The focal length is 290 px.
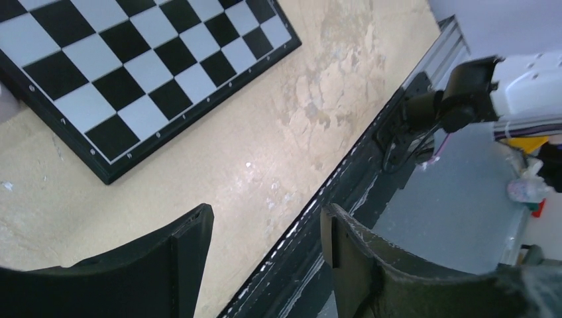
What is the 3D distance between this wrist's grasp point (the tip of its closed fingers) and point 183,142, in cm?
18.7

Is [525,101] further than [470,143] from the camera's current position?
No

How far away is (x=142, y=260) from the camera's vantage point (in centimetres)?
7.5

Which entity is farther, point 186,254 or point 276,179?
point 276,179

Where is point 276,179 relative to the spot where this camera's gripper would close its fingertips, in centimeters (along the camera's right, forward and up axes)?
(-0.4, 21.3, 0.3)

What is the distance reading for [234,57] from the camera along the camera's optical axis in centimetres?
31.8

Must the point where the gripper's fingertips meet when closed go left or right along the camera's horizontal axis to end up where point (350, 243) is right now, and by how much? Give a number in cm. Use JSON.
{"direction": "right", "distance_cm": 3.0}

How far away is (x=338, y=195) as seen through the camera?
413 millimetres

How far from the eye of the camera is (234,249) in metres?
0.326

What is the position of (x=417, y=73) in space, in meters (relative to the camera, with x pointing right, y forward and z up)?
(0.251, 0.536, 0.166)

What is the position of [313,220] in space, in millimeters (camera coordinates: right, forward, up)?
(38, 385, -79)

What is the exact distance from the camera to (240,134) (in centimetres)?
33.6

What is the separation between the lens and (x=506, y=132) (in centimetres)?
68.7

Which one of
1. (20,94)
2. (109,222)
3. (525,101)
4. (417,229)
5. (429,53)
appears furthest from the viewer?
(429,53)

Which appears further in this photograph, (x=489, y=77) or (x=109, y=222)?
(x=489, y=77)

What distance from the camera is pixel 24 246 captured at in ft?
0.748

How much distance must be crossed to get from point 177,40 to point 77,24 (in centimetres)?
8.2

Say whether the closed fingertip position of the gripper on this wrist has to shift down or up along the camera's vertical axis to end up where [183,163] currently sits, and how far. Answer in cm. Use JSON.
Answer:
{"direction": "up", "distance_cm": 2.3}

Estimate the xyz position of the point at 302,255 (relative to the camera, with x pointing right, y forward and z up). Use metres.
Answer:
(0.023, 0.372, -0.122)

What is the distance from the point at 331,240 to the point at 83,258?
236 mm

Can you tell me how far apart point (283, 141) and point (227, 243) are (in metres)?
0.143

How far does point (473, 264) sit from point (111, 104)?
2.353 feet

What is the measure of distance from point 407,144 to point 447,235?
21.4 cm

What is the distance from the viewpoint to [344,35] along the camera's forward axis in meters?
0.440

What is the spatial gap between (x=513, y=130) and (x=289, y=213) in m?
0.643

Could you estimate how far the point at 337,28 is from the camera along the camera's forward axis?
1.414 ft

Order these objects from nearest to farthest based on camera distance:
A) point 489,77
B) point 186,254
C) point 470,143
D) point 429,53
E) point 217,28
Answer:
1. point 186,254
2. point 217,28
3. point 489,77
4. point 429,53
5. point 470,143
